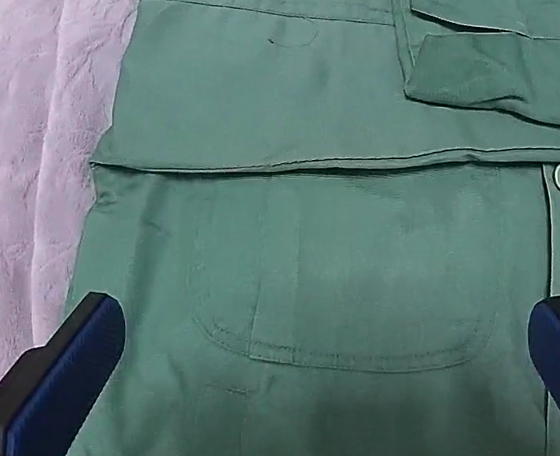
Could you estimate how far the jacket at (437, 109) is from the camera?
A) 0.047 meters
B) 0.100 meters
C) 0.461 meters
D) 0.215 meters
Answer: D
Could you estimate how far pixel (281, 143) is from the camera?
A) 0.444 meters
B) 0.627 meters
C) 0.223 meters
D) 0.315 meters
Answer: C
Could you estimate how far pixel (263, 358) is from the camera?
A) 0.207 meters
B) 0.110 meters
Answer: A
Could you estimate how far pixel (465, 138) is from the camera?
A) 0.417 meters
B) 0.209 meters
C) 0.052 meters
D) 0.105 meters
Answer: B
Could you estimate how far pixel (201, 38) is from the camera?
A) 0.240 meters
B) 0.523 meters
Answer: A
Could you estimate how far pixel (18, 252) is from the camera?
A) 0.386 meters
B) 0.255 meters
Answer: B
